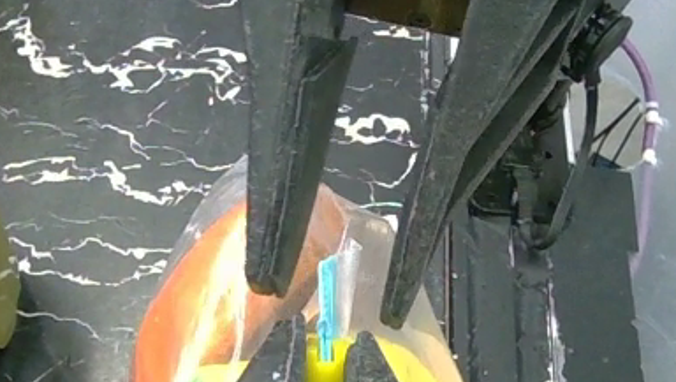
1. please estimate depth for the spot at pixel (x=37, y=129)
Roughly 50.3 centimetres.
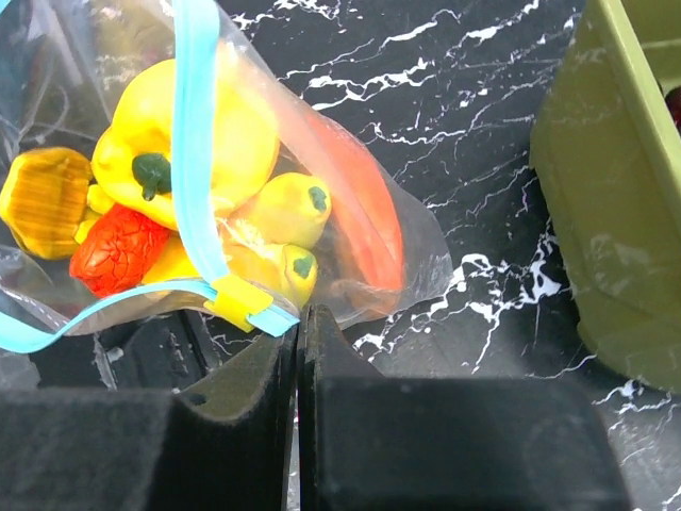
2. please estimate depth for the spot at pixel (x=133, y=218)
Roughly 21.2 centimetres.
